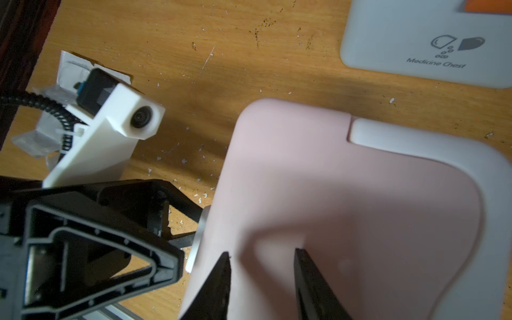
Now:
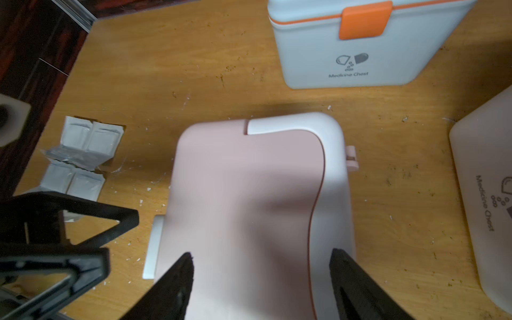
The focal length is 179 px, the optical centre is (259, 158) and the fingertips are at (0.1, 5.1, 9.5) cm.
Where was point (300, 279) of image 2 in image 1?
out of view
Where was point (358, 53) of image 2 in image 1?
[471, 35]
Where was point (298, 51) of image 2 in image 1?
[384, 16]
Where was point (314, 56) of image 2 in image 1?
[403, 28]
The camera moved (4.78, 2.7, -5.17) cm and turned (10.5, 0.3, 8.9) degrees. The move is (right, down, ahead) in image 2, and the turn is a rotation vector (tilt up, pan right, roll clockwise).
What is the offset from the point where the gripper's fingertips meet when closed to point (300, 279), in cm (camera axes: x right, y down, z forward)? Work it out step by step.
In image 1: out of view, so can't triangulate
Estimated depth ~ 11.8 cm
Right of the camera ~ 2.7 cm
Down from the camera ~ 7.4 cm
Offset = (right, down, depth) - fingertips = (2.7, 7.4, 11.8) - (0.1, 5.1, 9.5) = (2.6, 2.3, 2.3) cm
Between the fingers? no
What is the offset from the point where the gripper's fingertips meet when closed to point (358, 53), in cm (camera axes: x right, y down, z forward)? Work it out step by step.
In image 1: (471, 35)
Lens distortion: small
With the camera's turn undone = (471, 35) rotated by (-10.5, -0.3, -8.9) degrees = (429, 52)
Shift in x = 429 - 358 = 71 px
Pixels from centre = 429 - 259 = 170 px
Depth = (focal length * move right - pixels from centre * move ahead) / shift = (179 * 4.78 - 170 * (-5.17)) / 71 = (855.62 - (-878.9)) / 71 = 1734.52 / 71 = 24.4 cm
Right of the camera ~ 13.4 cm
Down from the camera ~ -13.4 cm
Offset = (right, down, depth) - fingertips = (13.4, -13.4, 24.4) - (0.1, 5.1, 9.5) = (13.3, -18.5, 14.9) cm
Between the fingers? no
